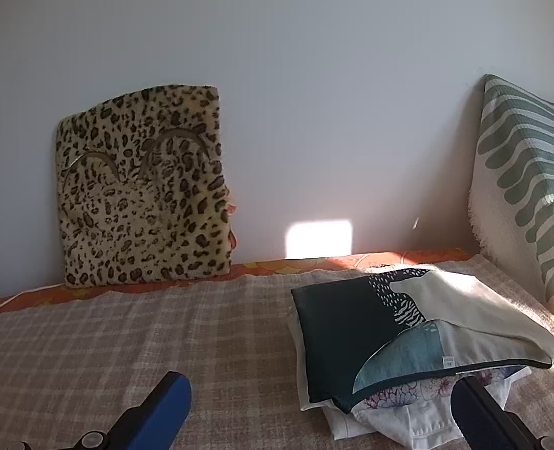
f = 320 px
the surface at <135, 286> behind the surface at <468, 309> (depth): 20.7cm
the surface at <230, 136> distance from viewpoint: 60.1cm
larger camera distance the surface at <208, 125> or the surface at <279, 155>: the surface at <279, 155>
